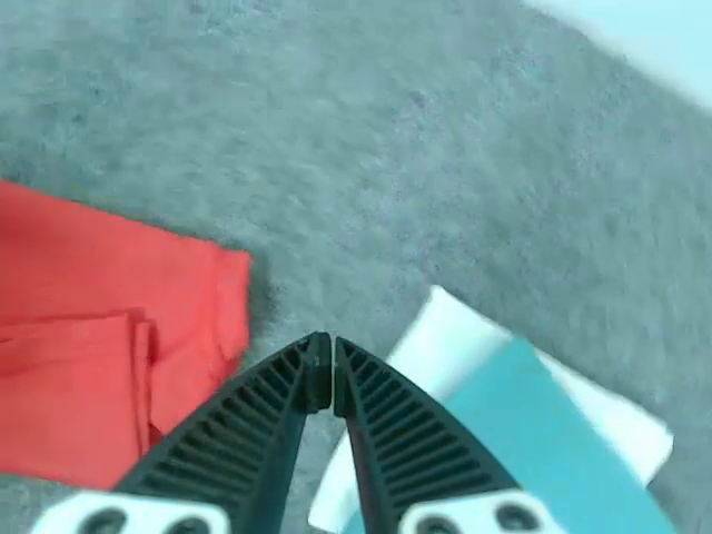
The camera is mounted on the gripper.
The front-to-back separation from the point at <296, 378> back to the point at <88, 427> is 141 mm.
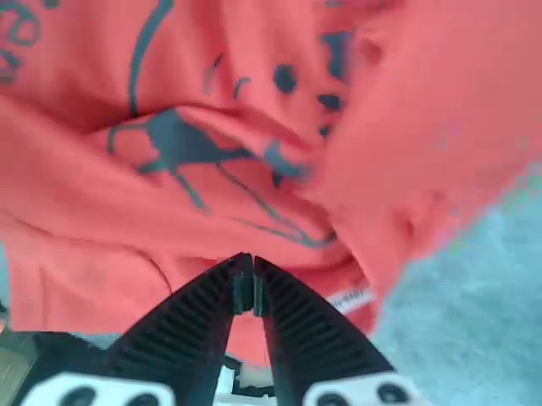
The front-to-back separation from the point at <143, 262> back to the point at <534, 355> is 41 mm.
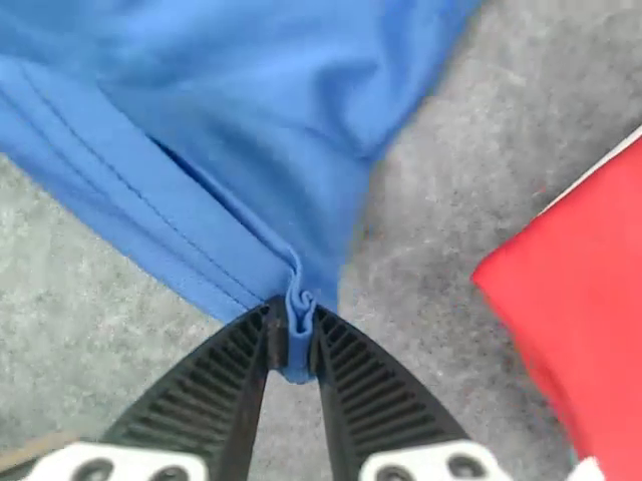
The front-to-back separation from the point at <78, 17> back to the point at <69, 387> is 46 mm.
